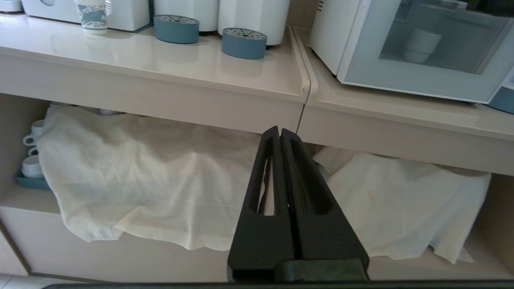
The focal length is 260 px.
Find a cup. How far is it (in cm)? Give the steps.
Pixel: (31, 139)
Endpoints: (26, 145), (42, 119)
Apparent span = √((42 − 26)² + (145 − 119)²) = 31 px
Actual span ≈ 9.9 cm
Distance from the camera = focal length × actual span ÷ apparent span = 260 × 9.9 ÷ 31 = 83.0 cm
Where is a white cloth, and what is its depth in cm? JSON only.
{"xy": [147, 175], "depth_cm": 78.5}
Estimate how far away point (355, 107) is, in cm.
53.0
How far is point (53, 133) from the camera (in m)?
0.80
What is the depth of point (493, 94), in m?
0.62
